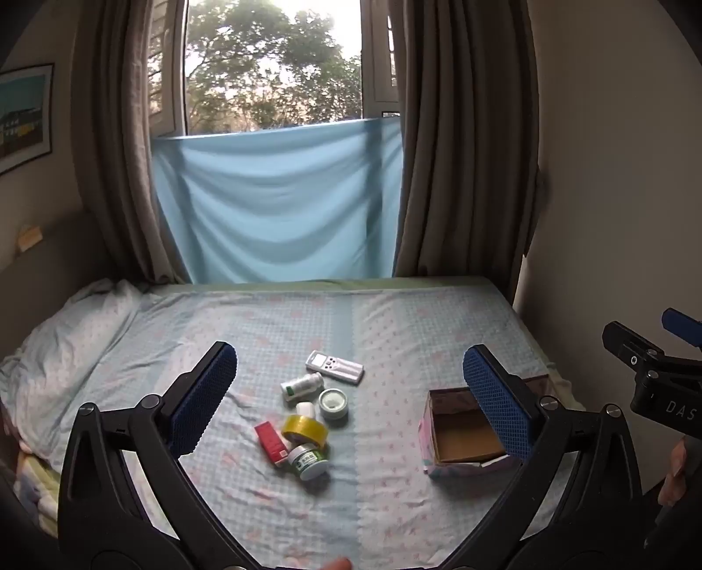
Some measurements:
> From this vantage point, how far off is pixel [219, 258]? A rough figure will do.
about 128 cm
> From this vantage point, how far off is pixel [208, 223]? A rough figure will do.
about 120 cm
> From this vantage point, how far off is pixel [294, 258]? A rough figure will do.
about 129 cm
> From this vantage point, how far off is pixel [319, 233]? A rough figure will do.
about 124 cm
